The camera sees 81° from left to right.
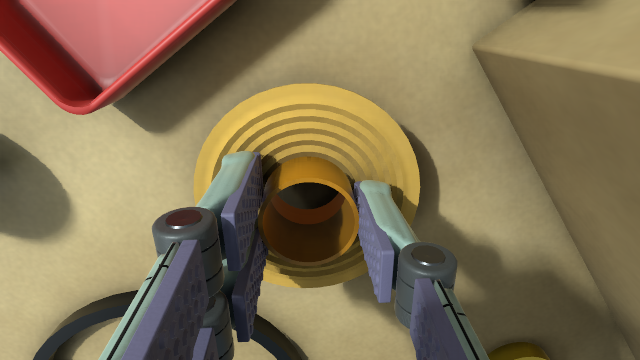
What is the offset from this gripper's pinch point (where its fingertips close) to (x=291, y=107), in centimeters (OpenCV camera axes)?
(-0.7, -4.3, 0.7)

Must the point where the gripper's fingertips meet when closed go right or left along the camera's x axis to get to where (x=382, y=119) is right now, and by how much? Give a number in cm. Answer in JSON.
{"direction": "right", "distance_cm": 2.7}

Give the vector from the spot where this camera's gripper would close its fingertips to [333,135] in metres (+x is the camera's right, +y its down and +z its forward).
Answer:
(0.009, -0.033, 0.012)

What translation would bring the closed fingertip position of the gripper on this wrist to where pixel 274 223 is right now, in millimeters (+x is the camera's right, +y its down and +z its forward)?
(-15, 1, 21)

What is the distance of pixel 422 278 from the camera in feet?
0.300

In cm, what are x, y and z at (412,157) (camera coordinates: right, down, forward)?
(3.7, -0.9, 14.9)

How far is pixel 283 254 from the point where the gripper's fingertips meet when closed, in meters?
0.018

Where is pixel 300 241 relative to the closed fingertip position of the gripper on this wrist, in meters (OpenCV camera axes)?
(-0.004, 0.009, 0.022)

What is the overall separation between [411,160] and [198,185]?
0.085 metres

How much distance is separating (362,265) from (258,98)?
0.281 ft

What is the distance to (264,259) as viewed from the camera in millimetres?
145

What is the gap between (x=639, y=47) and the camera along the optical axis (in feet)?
0.284

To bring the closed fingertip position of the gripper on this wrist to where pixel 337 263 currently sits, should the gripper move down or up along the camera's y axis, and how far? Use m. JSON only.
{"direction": "down", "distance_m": 0.020}

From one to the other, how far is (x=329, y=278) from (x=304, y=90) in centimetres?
8.5

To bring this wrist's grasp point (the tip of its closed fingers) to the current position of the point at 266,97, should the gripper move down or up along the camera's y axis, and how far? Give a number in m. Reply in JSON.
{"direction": "up", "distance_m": 0.046}

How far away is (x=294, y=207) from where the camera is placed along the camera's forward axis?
17.9 centimetres

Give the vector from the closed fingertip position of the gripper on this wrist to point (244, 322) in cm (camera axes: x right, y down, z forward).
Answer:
(-1.8, 2.5, -2.2)

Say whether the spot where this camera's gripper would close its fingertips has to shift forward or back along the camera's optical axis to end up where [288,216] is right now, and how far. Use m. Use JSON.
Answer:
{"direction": "forward", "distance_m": 0.037}

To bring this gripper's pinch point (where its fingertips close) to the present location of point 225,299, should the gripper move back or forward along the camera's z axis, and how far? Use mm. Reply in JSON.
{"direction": "back", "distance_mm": 29}

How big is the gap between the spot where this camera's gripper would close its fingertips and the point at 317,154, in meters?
0.030
